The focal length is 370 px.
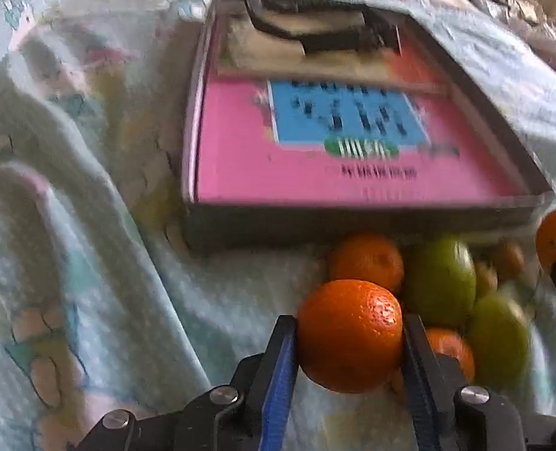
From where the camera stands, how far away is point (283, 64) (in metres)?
0.279

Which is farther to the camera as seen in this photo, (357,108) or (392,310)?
(357,108)

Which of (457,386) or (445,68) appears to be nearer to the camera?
(457,386)

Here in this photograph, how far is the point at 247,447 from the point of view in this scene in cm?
6.6

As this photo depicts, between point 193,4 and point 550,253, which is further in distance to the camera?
point 193,4

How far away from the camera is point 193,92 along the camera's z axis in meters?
0.212

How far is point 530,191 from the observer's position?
0.211m

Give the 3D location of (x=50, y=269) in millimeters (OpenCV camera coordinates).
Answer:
(-120, 22, 163)

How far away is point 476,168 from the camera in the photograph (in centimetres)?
23.8

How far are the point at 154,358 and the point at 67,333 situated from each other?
0.040 meters

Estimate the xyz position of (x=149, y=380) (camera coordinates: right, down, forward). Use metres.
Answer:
(-0.056, 0.063, 0.137)

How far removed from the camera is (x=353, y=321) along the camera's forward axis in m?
0.105

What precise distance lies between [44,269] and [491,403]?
0.643 feet

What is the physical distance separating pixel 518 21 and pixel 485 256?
148.6cm

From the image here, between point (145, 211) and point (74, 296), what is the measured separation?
0.185 ft

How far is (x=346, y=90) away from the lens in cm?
27.7

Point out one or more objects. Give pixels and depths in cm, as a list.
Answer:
- blue patterned bedspread (57,184): 17.7 cm
- shallow pink-bottomed box (355,225): 17.6 cm

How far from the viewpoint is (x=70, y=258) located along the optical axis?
0.479 ft
